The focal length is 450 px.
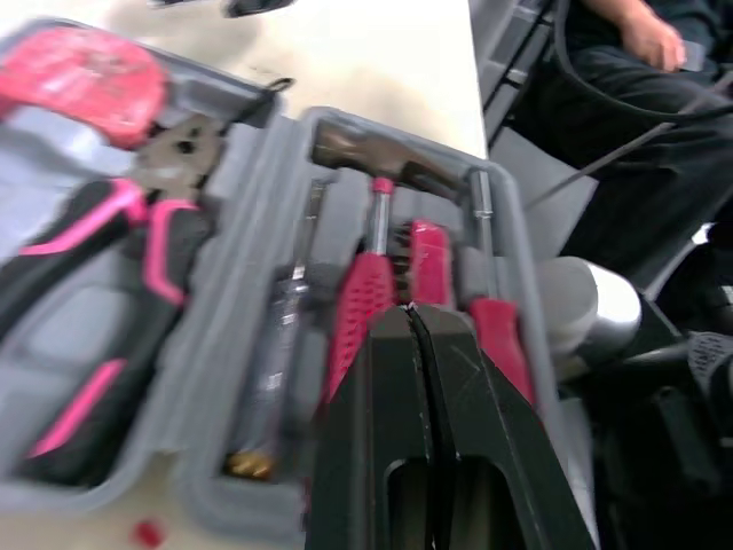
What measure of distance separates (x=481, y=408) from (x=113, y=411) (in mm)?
107

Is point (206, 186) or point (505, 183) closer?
point (206, 186)

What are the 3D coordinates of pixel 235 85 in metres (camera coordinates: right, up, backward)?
(-0.065, 0.091, -0.214)

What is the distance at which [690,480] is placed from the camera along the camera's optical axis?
202mm

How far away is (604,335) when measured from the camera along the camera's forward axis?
0.304 metres

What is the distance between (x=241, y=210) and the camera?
18.4cm

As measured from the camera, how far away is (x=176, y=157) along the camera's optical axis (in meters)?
0.190

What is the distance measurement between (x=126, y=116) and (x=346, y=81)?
0.152 m

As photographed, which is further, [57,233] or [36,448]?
[57,233]

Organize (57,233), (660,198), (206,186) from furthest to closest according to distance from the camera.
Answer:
(660,198), (206,186), (57,233)

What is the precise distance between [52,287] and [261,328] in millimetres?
67

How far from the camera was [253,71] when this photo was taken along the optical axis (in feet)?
0.902

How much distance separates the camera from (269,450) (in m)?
0.129

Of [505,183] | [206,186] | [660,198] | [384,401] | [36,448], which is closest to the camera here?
[384,401]

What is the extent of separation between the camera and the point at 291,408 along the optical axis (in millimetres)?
140

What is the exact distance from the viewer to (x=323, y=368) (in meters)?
0.149

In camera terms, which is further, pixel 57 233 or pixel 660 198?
pixel 660 198

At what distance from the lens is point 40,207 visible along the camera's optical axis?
158 mm

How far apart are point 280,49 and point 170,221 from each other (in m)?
0.189

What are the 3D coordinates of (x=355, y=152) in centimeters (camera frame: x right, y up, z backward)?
(-0.7, 6.1, -22.3)

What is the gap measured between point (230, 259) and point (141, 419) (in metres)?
0.065

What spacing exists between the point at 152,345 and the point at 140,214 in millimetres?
55

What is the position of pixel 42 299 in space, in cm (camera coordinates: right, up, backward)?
(-10.3, -0.8, -13.9)
